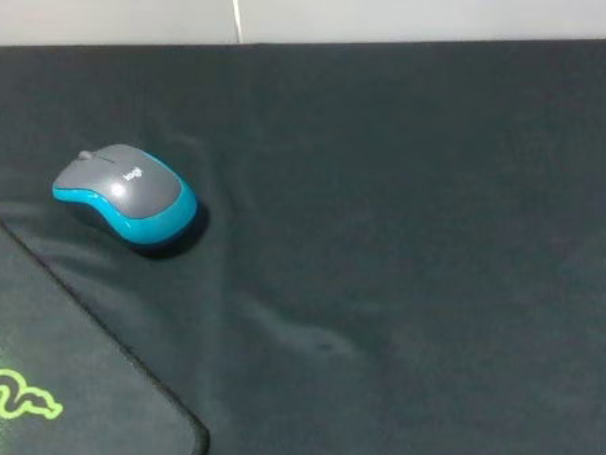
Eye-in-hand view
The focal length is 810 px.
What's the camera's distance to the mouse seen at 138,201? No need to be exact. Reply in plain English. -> Seen from the camera, the mouse seen at 138,201 lies at a depth of 18 inches.
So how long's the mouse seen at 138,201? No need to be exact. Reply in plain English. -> Measured end to end, the mouse seen at 138,201 is approximately 3 inches.
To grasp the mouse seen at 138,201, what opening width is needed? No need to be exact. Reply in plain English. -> The span of the mouse seen at 138,201 from edge to edge is 2 inches.
